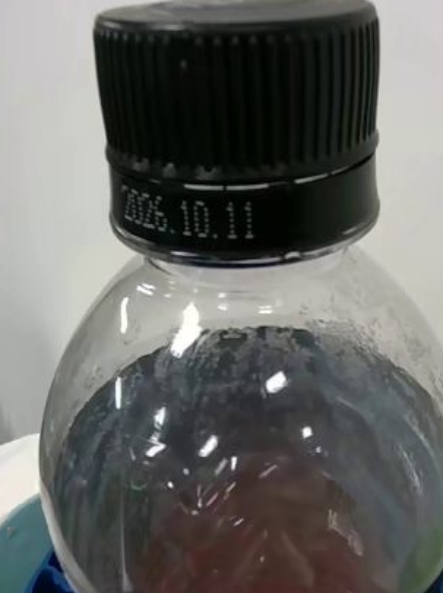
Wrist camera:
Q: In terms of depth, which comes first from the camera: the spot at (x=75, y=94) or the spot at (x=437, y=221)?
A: spot at (x=437, y=221)
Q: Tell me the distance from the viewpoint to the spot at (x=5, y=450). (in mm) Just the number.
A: 902
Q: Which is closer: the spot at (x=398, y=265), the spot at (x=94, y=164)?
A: spot at (x=398, y=265)
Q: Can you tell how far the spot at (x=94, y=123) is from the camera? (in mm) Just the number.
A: 656
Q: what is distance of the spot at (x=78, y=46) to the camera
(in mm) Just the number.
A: 639
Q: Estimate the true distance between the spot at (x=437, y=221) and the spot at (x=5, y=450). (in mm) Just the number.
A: 784
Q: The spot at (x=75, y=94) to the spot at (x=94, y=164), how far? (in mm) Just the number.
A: 79
